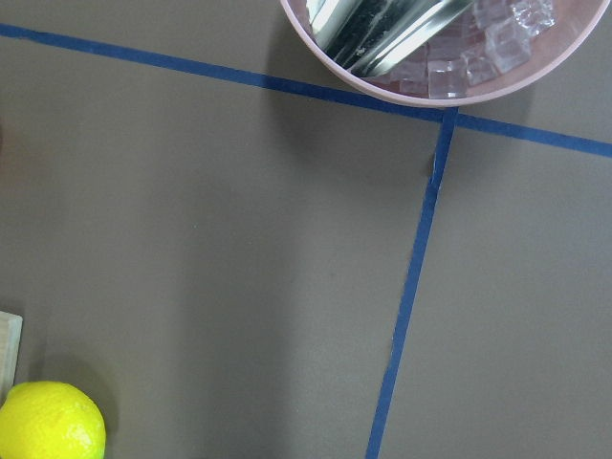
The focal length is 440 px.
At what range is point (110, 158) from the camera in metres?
0.360

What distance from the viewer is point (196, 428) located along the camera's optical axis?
36.8 centimetres

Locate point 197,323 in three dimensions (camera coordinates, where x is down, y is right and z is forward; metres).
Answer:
(0.079, -0.090, 0.363)

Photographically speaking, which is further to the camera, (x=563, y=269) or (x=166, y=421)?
(x=166, y=421)

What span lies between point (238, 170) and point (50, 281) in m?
0.184

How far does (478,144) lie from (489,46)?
76 mm

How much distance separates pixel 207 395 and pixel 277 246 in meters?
0.137

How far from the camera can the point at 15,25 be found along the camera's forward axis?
1.175ft

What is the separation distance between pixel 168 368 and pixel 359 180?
220mm

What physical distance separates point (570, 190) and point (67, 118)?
403 mm

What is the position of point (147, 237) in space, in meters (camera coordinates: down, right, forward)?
(0.008, -0.130, 0.362)

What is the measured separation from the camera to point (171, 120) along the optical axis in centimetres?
35.5

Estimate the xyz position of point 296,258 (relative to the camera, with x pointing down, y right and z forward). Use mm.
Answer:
(25, -8, 355)

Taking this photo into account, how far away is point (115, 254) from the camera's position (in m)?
0.364

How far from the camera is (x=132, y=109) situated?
0.356 meters

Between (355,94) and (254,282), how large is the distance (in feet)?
0.556

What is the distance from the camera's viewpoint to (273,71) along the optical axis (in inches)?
13.71

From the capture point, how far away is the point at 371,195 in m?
0.349

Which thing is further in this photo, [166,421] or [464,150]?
[166,421]

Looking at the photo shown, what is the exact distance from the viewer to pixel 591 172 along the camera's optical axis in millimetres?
338
